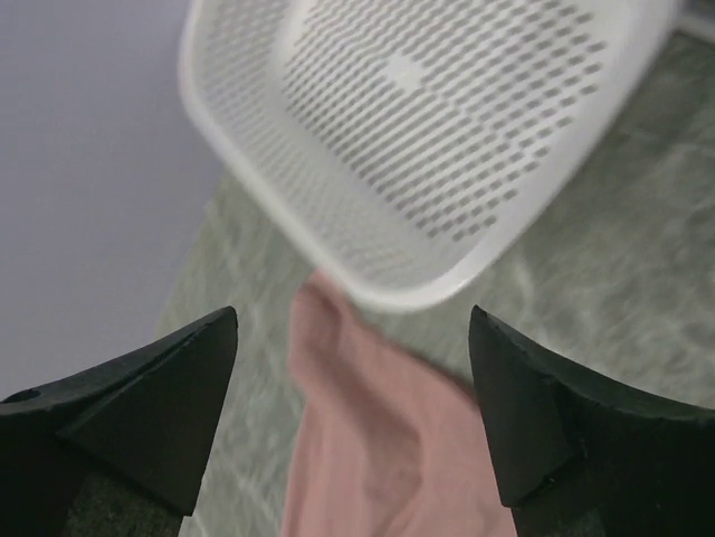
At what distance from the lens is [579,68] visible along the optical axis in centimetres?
25.9

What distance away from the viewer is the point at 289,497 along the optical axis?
407mm

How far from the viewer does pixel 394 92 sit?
0.34m

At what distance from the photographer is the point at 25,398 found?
2.98 inches

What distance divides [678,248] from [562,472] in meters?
0.21

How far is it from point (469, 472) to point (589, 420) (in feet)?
0.87

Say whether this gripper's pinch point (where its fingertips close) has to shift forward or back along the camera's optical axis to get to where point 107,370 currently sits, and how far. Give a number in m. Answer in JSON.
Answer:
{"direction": "back", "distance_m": 0.057}

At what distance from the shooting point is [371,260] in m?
0.29

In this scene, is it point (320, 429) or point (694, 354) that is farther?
point (320, 429)

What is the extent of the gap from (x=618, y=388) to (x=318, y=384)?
1.059ft

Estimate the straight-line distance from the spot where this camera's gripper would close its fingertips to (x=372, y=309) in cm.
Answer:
21.4

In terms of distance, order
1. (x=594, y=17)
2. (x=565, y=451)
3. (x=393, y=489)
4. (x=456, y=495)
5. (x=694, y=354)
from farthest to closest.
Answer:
1. (x=393, y=489)
2. (x=456, y=495)
3. (x=594, y=17)
4. (x=694, y=354)
5. (x=565, y=451)

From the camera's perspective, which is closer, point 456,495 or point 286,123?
point 456,495

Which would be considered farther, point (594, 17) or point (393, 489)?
point (393, 489)

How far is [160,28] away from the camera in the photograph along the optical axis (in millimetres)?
377

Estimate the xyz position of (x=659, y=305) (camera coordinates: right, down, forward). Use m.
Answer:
(0.160, 0.022, 0.237)

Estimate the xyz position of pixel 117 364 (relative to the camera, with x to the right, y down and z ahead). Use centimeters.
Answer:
(-5.5, 2.2, 9.6)

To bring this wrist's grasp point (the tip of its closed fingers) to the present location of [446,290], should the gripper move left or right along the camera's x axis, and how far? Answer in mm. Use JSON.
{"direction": "right", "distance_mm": 45}

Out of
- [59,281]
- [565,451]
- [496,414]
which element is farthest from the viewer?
[59,281]

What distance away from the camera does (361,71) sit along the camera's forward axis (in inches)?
14.32

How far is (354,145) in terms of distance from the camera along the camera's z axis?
36.6 cm

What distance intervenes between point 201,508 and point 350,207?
0.42m

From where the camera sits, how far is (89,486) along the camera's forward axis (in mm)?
73

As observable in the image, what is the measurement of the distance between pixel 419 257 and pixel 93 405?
0.26 meters

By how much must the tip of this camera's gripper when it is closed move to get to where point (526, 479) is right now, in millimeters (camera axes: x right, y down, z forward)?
(40, 28, -54)

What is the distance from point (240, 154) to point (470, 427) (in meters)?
0.27

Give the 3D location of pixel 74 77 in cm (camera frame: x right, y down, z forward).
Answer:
(-24.4, -15.7, 36.2)
